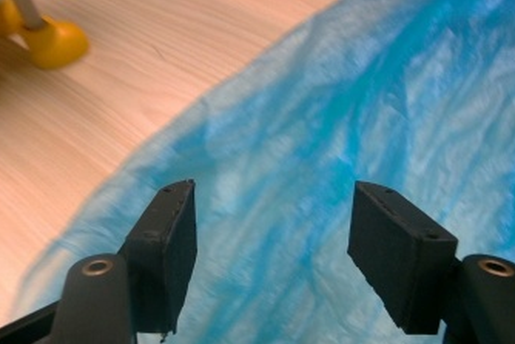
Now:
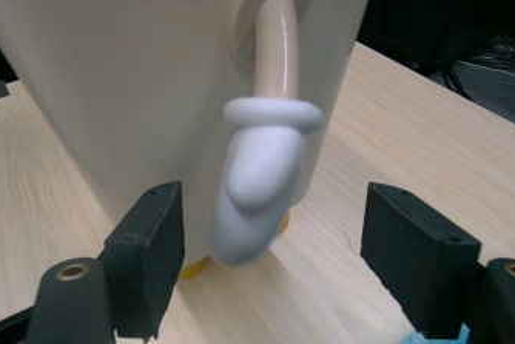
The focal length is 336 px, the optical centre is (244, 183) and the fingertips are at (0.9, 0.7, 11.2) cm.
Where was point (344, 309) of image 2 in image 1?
[153, 108]
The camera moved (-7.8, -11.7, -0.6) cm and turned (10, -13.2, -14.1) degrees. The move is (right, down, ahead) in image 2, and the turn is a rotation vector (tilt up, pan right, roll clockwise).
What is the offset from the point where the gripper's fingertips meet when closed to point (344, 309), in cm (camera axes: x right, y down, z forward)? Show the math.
Same point in image 1: (153, 108)
Lens distortion: small
With the camera's turn undone = (153, 108) rotated by (-10, 13.2, 14.1) degrees = (246, 159)
Parallax in y = 159 - 309 = -150 px
Pixels from centre = 159 - 183 = -24 px
Depth = (focal length * move down - pixels from centre * move ahead) / parallax = (336 * (-11.7) - (-24) * (-0.6)) / (-150) = (-3931.2 - 14.4) / (-150) = -3945.6 / (-150) = 26.3 cm
Right of the camera = (x - centre x) * depth / focal length = (344 - 244) * 26.3 / 336 = 7.8 cm
Down from the camera = (y - centre y) * depth / focal length = (309 - 183) * 26.3 / 336 = 9.9 cm
From the fingertips = (right, down, depth) - fingertips = (7.8, 9.9, 26.3) - (0.9, 0.7, 11.2) = (6.9, 9.2, 15.1) cm
Between the fingers? no
